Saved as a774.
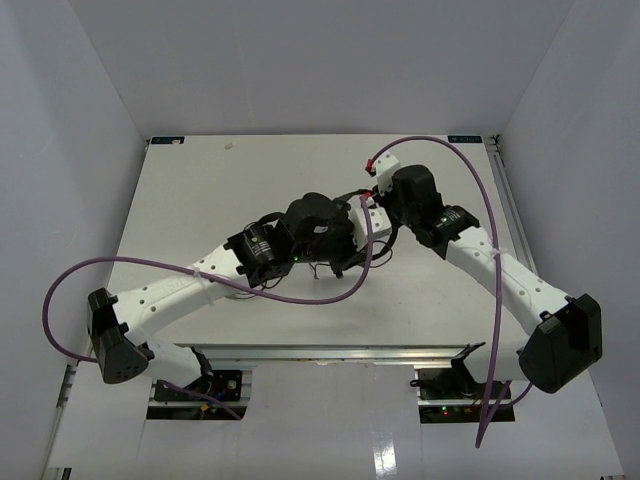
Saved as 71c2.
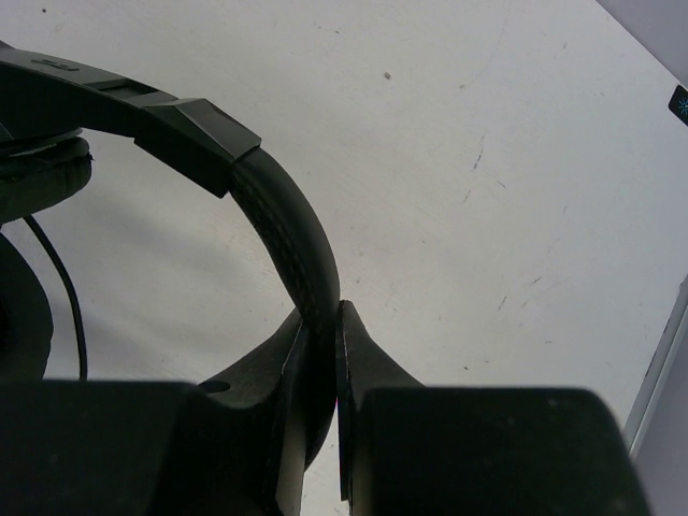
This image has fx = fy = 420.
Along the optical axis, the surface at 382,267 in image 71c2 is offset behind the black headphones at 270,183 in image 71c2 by 257 mm.
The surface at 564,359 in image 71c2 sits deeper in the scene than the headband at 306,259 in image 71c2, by 298 mm.
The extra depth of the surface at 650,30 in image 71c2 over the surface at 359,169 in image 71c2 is 79 mm.
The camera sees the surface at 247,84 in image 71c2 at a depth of 335 mm.
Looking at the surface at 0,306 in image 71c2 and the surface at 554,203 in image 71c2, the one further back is the surface at 554,203 in image 71c2.
